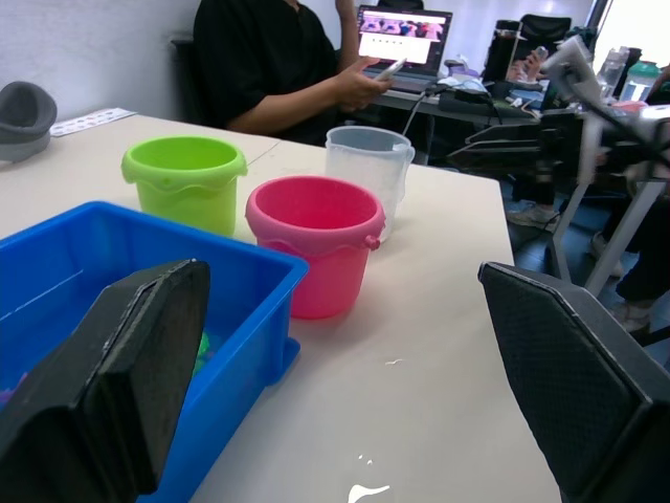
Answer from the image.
So how far away from us is the spot at pixel 343,309 in this picture in inches? Answer: From where the picture was taken, the spot at pixel 343,309 is about 14 inches away.
Work out whether the spot at pixel 314,269 or the spot at pixel 342,315 is the more distant one. Answer: Comparing the spot at pixel 342,315 and the spot at pixel 314,269, the more distant object is the spot at pixel 342,315.
Taking 5.7 inches as the threshold, is the spot at pixel 102,214 beyond it from the camera? Write 1 for yes and 0 for no. Answer: 1
What's the range from the camera to the spot at pixel 97,62 in inches? Answer: The distance from the camera to the spot at pixel 97,62 is 34 inches.
